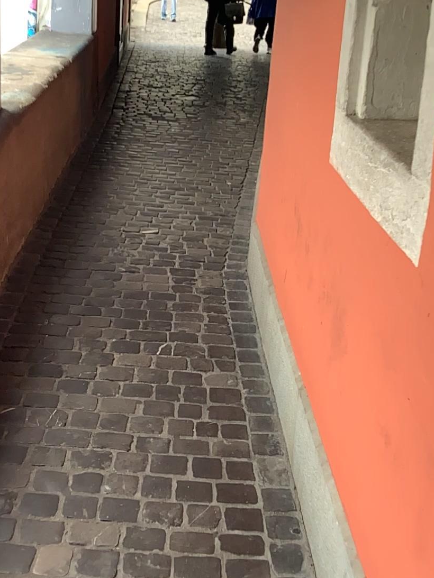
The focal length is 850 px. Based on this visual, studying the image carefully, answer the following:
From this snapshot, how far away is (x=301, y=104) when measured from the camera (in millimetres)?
2917

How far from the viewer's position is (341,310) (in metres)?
1.94

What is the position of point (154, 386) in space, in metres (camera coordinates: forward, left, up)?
(2.64, 0.19, -0.30)

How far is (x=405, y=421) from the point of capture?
1417mm

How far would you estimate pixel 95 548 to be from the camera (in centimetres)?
194

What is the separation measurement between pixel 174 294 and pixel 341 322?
4.79ft

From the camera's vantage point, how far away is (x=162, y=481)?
219 centimetres

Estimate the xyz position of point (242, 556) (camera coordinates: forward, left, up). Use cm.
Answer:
(195, -6, -61)

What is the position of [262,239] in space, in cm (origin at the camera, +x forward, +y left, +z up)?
(321, -17, 19)

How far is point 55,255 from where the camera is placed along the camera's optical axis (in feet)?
11.8

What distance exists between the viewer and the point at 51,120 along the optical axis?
419 cm

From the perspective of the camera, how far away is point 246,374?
2756 millimetres

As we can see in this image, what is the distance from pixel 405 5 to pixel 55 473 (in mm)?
1421

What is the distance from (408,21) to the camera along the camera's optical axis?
1.87 meters
